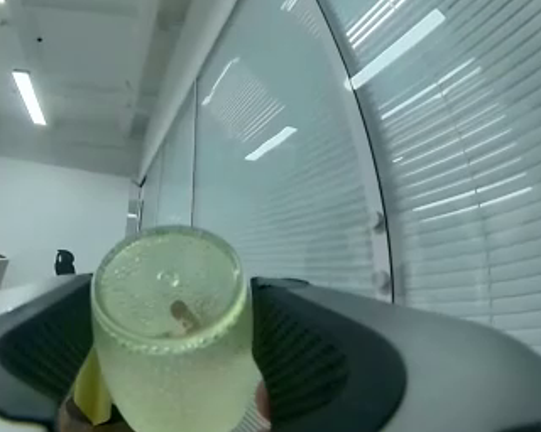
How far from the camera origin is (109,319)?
7.7cm

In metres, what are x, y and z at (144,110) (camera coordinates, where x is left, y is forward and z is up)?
(1.761, 3.134, 1.507)

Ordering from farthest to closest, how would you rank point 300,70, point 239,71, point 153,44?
1. point 153,44
2. point 239,71
3. point 300,70

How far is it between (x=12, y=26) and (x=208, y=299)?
3.169 m

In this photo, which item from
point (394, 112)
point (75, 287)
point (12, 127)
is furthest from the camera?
point (12, 127)

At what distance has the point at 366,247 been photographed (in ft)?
1.736

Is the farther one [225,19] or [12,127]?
[12,127]

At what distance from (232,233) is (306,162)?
44.4cm

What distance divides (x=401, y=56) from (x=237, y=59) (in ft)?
2.674

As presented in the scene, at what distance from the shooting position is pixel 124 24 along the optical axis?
5.665 feet

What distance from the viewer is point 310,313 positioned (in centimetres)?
8.5

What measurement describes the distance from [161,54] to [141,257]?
3025 mm

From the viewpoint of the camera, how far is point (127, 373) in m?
0.081

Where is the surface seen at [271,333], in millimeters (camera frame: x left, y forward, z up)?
(-2, 99, -44)

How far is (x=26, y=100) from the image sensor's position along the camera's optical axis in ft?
5.748

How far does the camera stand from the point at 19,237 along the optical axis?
8.437 ft

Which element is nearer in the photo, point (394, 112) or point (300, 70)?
point (394, 112)

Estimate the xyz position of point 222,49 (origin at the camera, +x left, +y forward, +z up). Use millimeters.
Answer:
(209, 1183, 893)

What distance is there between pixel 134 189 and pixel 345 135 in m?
3.784

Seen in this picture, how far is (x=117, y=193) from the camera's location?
3464 millimetres

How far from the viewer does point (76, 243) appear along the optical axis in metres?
3.050

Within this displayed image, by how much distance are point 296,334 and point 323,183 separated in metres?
0.564

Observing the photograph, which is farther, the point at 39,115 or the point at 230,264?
the point at 39,115
